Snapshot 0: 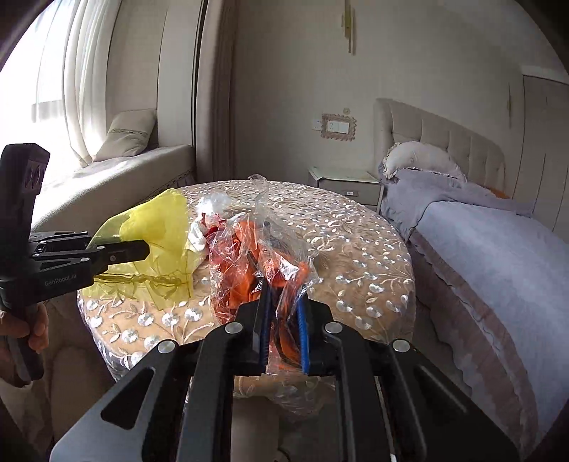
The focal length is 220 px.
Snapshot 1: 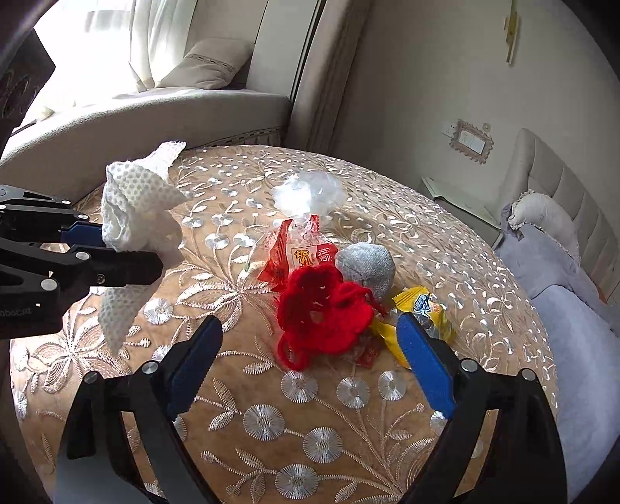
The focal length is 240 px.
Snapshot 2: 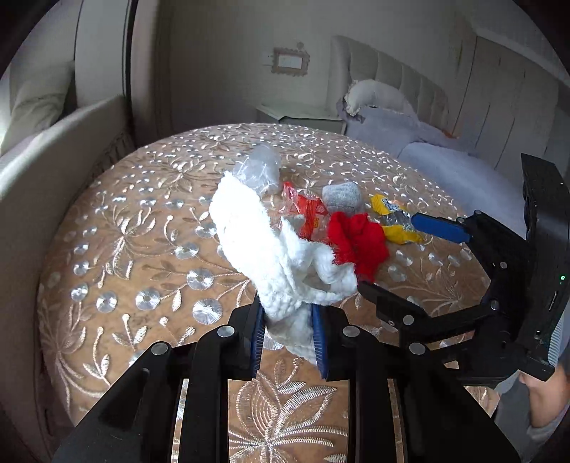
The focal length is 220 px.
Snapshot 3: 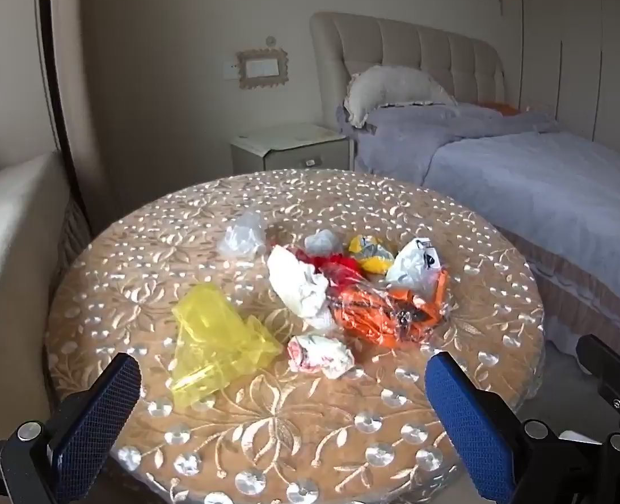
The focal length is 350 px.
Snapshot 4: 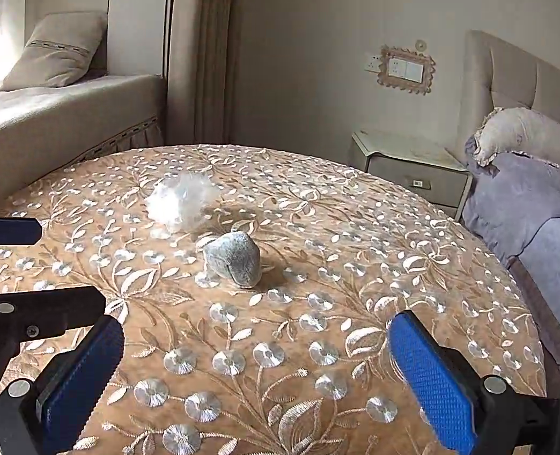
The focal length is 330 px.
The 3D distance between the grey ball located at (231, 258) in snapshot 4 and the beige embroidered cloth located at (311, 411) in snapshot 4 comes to 14.7 centimeters.
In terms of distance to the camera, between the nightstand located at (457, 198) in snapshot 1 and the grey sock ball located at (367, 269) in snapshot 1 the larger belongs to the nightstand.
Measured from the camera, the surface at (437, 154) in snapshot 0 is 130.3 centimeters away.
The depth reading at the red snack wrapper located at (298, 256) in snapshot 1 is 19.0 centimeters.
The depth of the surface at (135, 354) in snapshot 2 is 12.3 centimeters.
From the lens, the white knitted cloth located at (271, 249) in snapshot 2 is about 9.0 centimeters away.
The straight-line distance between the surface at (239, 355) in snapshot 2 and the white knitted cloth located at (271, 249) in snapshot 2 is 4.4 centimeters.
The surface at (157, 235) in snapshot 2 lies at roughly 21.5 centimeters from the camera.
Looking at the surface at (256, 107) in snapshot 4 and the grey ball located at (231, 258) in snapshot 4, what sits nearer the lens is the grey ball located at (231, 258) in snapshot 4.
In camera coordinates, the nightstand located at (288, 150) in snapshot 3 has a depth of 143.6 centimeters.
